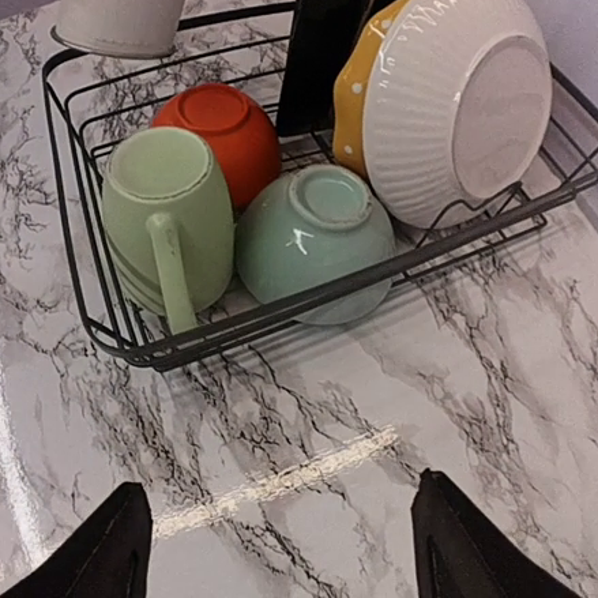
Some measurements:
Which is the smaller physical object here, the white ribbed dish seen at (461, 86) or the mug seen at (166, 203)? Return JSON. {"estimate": "mug"}
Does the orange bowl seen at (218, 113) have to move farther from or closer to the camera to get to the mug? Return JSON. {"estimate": "closer"}
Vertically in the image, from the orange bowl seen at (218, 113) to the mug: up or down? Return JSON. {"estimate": "down"}
